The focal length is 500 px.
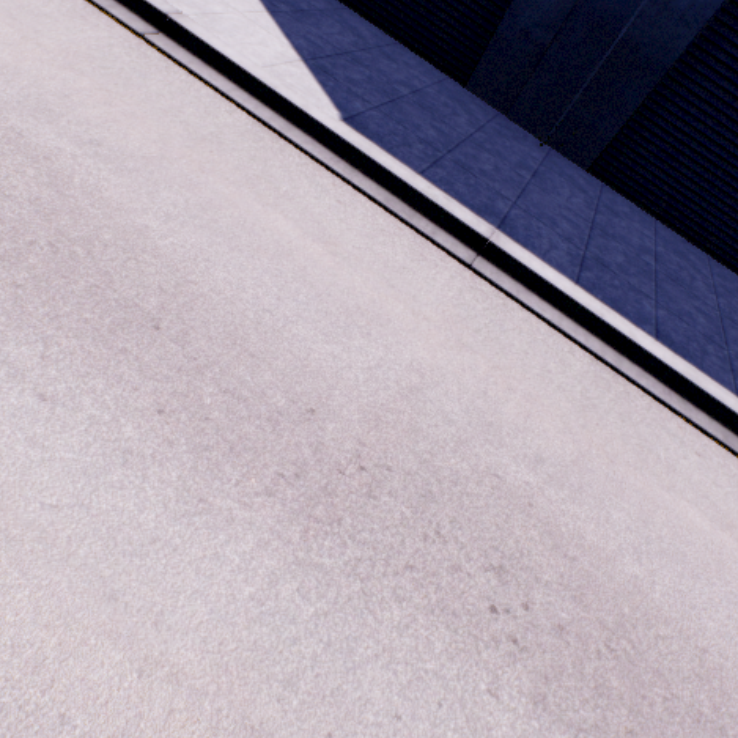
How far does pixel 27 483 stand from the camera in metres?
2.63

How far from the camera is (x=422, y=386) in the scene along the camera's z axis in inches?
177

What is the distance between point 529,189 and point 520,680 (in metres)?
7.15

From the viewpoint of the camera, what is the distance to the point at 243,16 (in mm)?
7599

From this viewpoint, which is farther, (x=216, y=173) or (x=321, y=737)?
(x=216, y=173)

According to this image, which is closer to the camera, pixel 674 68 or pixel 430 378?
pixel 430 378

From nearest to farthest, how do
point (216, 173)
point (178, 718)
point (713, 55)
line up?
1. point (178, 718)
2. point (216, 173)
3. point (713, 55)

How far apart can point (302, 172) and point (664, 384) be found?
5.14 m

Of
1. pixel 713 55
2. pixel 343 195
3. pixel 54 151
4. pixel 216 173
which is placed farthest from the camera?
pixel 713 55

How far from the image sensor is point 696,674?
3.79 meters

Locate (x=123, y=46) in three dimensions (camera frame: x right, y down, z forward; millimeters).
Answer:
(-2951, -3863, 6043)

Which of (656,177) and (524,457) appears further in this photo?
(656,177)

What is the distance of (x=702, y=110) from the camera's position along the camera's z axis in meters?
9.49

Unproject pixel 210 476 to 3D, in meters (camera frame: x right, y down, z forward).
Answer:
(-1.00, 0.67, 3.11)

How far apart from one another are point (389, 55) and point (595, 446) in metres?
8.21

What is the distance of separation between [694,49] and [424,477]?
9.81 metres

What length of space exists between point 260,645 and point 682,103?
37.2ft

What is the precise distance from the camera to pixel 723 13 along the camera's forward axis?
8709 mm

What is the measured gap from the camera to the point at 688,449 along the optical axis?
5.78 meters

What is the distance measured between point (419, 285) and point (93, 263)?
10.4ft

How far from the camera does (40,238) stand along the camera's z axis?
146 inches

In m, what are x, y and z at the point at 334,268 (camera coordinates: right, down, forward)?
(-0.35, -1.00, 5.05)

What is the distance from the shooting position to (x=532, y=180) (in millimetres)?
8546
